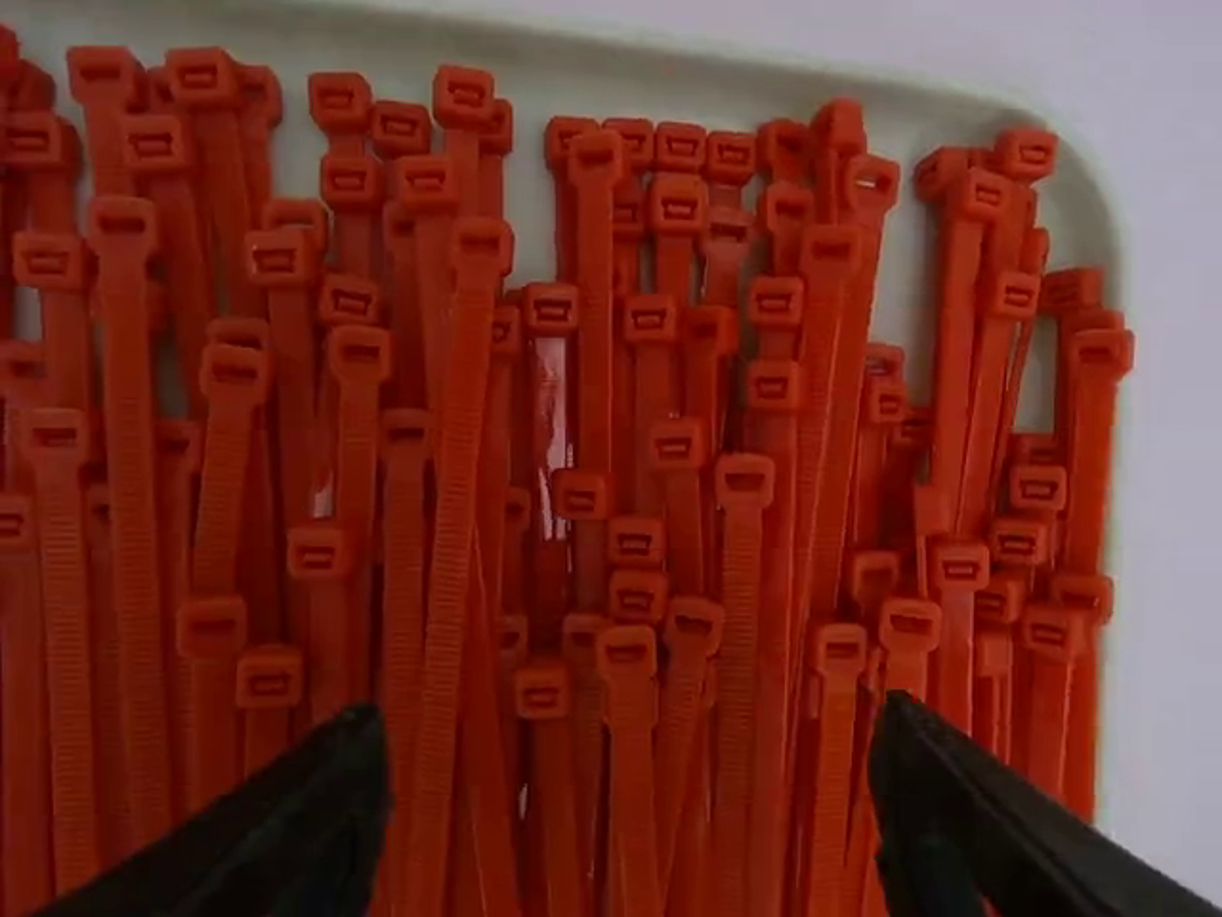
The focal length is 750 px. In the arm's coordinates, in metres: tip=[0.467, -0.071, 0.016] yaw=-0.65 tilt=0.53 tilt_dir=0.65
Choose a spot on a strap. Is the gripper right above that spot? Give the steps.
Strap: pixel (205, 77)
Going straight down, the gripper lands at: (608, 692)
Error right in the image ~ -0.061 m
Error up in the image ~ 0.095 m
Image right, in the arm's axes = (cos(yaw), sin(yaw)) = (cos(-0.65), sin(-0.65)) = (0.796, -0.605)
Image up, in the arm's axes = (-sin(yaw), cos(yaw)) = (0.605, 0.796)
Move = error right * image right + error up * image up = -0.061 * (0.796, -0.605) + 0.095 * (0.605, 0.796) = (0.009, 0.113) m
Target = tip + move = (0.467, -0.071) + (0.009, 0.113) = (0.476, 0.042) m
Distance to move = sqrt(0.009**2 + 0.113**2) = 0.113 m
Lined up (within 0.02 m)? 0.113 >= 0.02, so no
